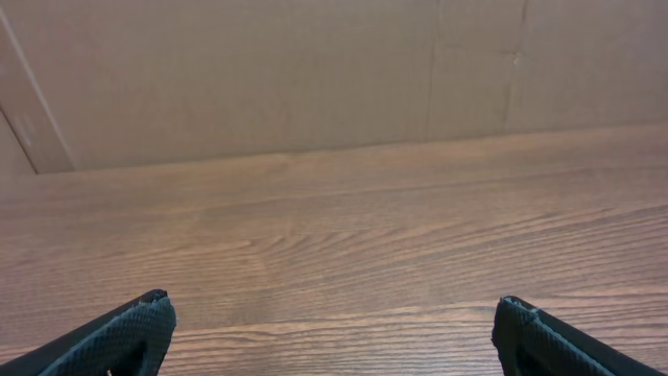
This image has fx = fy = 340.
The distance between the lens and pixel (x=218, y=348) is 0.276 meters.
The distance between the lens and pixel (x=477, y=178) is 0.491 meters.
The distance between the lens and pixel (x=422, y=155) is 0.569 meters.
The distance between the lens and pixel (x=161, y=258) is 0.378 meters.
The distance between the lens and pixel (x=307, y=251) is 0.375 meters.
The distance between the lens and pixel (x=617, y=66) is 0.585 meters.
